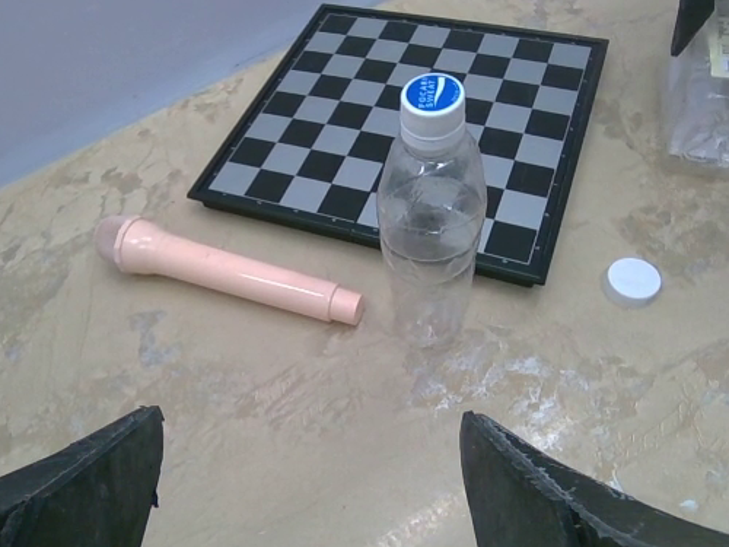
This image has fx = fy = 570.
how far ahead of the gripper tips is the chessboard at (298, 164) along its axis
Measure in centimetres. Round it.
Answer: 37 centimetres
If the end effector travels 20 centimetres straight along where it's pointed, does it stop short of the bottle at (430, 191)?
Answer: No
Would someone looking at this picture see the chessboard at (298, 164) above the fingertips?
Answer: Yes
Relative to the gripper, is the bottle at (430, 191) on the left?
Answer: No
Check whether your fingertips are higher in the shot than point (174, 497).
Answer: Yes
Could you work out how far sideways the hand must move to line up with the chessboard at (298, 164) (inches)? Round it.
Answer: Left by 1 inch
